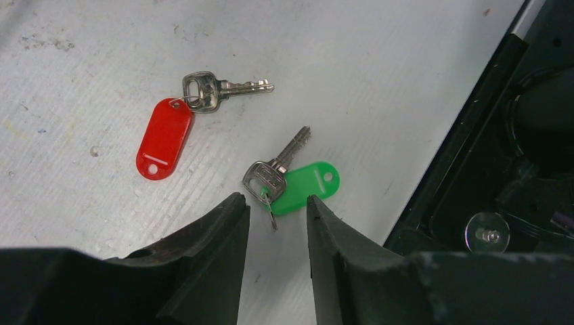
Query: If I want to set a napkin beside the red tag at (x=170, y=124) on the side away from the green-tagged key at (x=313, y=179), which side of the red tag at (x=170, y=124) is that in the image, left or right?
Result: Left
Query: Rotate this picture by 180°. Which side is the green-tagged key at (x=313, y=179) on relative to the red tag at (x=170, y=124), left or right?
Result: Left
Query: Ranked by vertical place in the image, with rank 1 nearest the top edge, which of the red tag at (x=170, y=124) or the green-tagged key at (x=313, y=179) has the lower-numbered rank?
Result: The red tag
